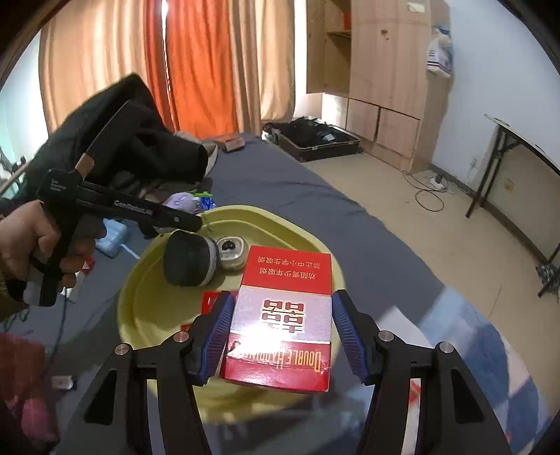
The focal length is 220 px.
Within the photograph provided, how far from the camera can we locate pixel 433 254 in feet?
3.43

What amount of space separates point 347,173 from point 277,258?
1.67 meters

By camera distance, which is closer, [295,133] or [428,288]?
[428,288]

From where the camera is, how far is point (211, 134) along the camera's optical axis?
6.591 ft

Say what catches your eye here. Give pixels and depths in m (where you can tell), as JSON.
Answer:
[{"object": "red cigarette box", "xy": [280, 315], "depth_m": 0.104}, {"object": "round black brush", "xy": [189, 263]}, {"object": "small tin", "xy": [232, 252]}]

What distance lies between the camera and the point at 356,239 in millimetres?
372

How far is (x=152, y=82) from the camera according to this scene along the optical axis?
133.9cm

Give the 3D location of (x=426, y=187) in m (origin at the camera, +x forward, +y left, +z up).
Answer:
(1.501, -1.180, 0.480)

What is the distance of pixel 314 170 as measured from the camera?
1.61 meters

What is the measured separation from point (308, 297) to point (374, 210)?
1.34 m

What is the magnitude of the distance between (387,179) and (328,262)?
172.6 cm

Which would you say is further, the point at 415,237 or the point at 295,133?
the point at 295,133

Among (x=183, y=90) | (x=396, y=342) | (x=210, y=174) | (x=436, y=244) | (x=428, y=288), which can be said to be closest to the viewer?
(x=396, y=342)

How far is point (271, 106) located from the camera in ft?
6.92

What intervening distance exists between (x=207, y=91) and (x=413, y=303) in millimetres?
2305

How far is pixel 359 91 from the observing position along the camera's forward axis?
1.58m

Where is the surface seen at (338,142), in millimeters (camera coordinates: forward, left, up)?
(1697, -463, 879)

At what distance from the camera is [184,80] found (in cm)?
147.6
